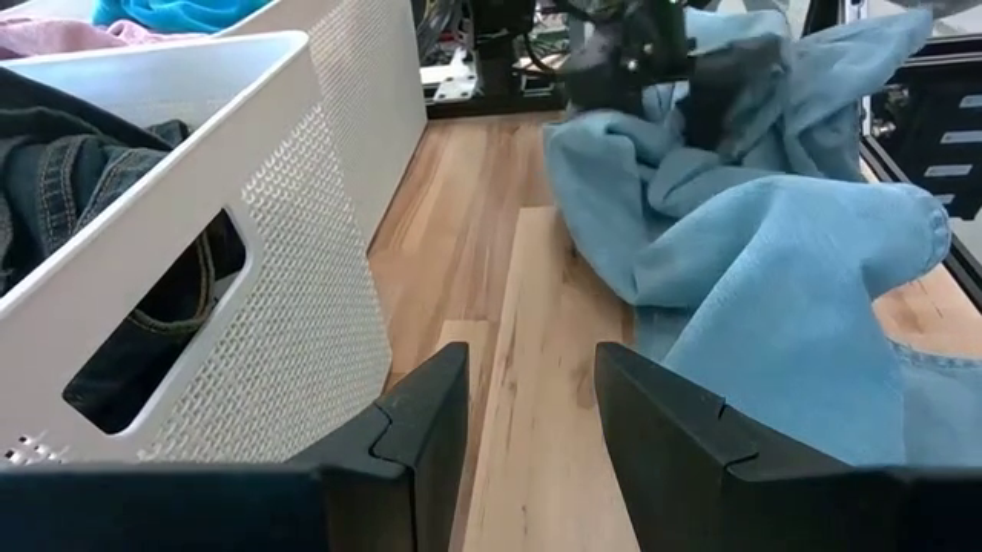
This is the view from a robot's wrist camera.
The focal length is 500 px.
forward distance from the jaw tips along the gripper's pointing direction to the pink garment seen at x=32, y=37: 23.7 centimetres
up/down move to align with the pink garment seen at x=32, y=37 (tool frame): 9.2 centimetres up
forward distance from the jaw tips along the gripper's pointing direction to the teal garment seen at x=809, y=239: 13.8 centimetres
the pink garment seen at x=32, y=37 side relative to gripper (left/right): Left
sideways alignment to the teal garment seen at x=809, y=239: 14.3 centimetres right
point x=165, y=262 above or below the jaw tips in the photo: Above
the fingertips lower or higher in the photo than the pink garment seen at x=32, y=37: Lower
